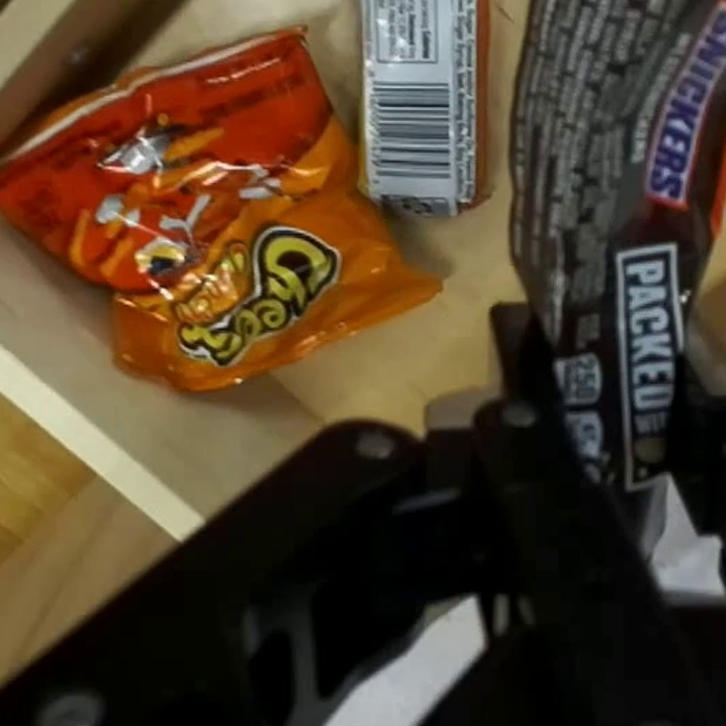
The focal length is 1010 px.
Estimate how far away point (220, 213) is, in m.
0.322
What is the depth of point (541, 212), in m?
0.131
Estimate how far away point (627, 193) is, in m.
0.124
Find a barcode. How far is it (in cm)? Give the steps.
Pixel: (414, 131)
Opposite edges: (411, 83), (411, 176)
Span in pixels = 176 - 83 = 93 px
Real span ≈ 3.0 cm
Depth = focal length * real span / span in pixels = 1010 * 3.0 / 93 = 32.6 cm
